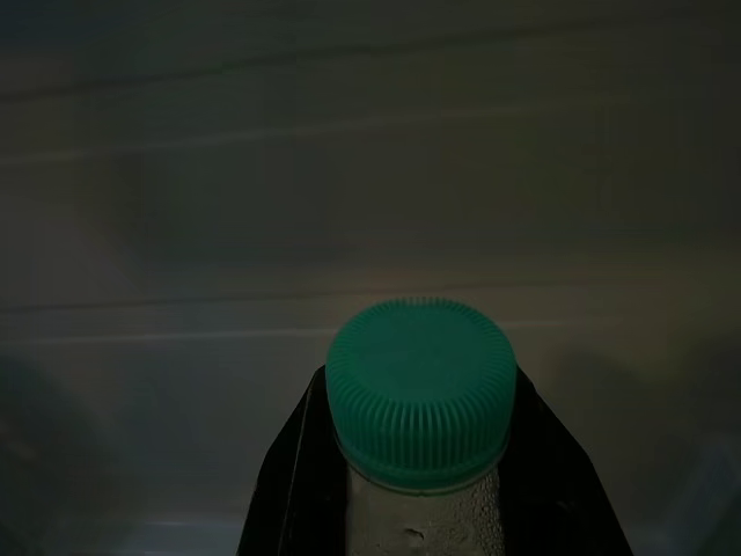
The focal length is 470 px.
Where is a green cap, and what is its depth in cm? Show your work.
Location: (423, 370)
Endpoints: (420, 299), (420, 489)
Size in pixels = 489 − 299 = 190 px
Real size ≈ 3.0 cm
Depth = focal length × real size / size in pixels = 470 × 3.0 / 190 = 7.4 cm
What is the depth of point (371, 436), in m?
0.064
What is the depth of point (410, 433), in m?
0.062
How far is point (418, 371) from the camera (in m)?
0.068
